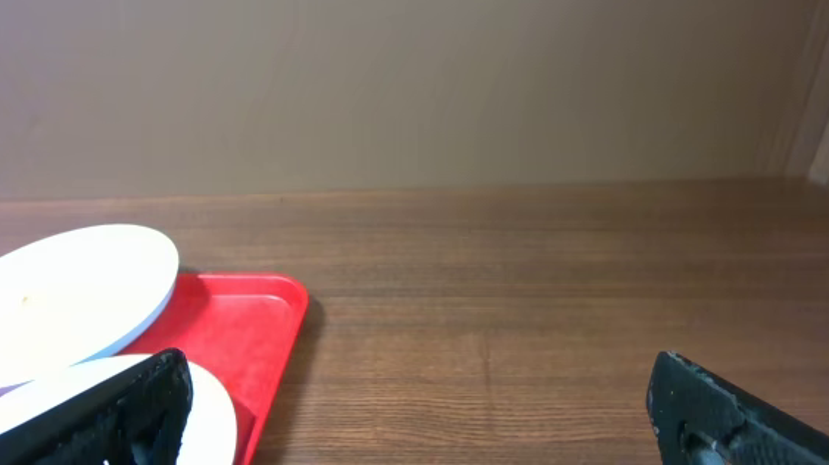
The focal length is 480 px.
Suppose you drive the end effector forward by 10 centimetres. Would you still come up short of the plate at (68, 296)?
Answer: yes
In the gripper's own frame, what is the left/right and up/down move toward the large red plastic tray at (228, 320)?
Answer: 16.0 centimetres to the left; 18.4 centimetres down
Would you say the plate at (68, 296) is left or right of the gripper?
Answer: left
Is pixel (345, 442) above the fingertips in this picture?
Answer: no
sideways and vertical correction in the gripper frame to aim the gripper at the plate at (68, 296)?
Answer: 31.0 centimetres to the left; 18.0 centimetres down
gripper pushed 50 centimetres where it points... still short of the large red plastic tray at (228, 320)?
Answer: no
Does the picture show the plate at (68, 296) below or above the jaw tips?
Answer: above
